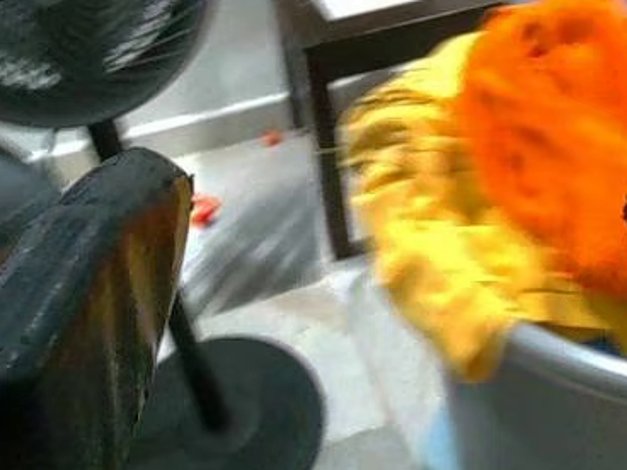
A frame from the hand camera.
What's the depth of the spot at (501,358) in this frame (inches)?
approx. 14.0 inches
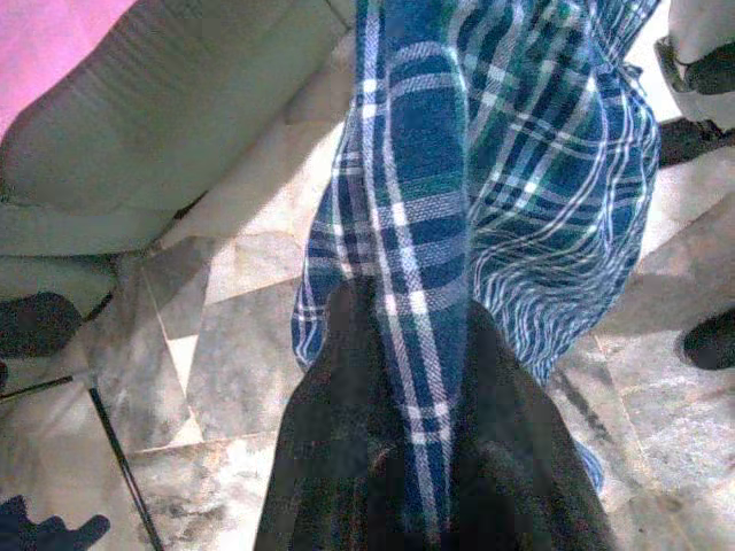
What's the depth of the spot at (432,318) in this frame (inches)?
approx. 2.6 inches
